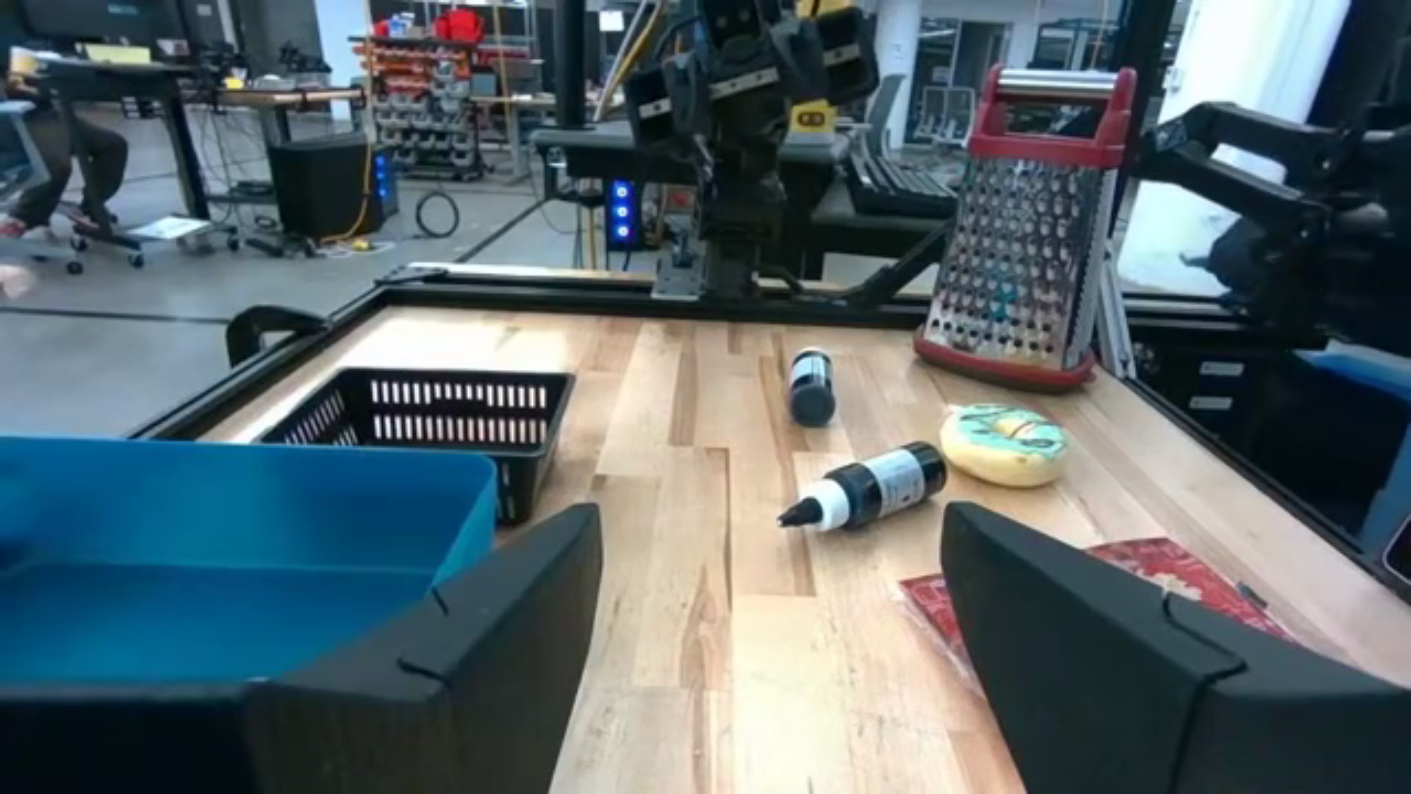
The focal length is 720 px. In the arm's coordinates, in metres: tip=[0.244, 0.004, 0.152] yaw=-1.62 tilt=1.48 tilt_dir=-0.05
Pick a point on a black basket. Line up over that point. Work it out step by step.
Black basket: at (444, 409)
Spot straight below the gripper: below the image
Gap right in the image: about -0.185 m
Gap up in the image: about 0.332 m
Image right, in the arm's axes = (cos(yaw), sin(yaw)) = (cos(-1.62), sin(-1.62)) = (-0.049, -0.999)
Image up, in the arm's axes = (-sin(yaw), cos(yaw)) = (0.999, -0.049)
Move = gap right * image right + gap up * image up = -0.185 * (-0.049, -0.999) + 0.332 * (0.999, -0.049) = (0.341, 0.169) m
Target = tip + move = (0.244, 0.004) + (0.341, 0.169) = (0.585, 0.173) m
Distance to move = sqrt(0.341^2 + 0.169^2) = 0.381 m
Lined up to begin with (within 0.02 m)? 0.381 >= 0.02, so no
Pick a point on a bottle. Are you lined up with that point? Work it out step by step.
Bottle: at (878, 486)
Spot straight below the gripper: below the image
Gap right in the image: about 0.088 m
Gap up in the image: about 0.260 m
Image right, in the arm's axes = (cos(yaw), sin(yaw)) = (cos(-1.62), sin(-1.62)) = (-0.049, -0.999)
Image up, in the arm's axes = (-sin(yaw), cos(yaw)) = (0.999, -0.049)
Move = gap right * image right + gap up * image up = 0.088 * (-0.049, -0.999) + 0.260 * (0.999, -0.049) = (0.255, -0.101) m
Target = tip + move = (0.244, 0.004) + (0.255, -0.101) = (0.499, -0.097) m
Distance to move = sqrt(0.255^2 + (-0.101)^2) = 0.274 m
Lined up (within 0.02 m)? 0.274 >= 0.02, so no
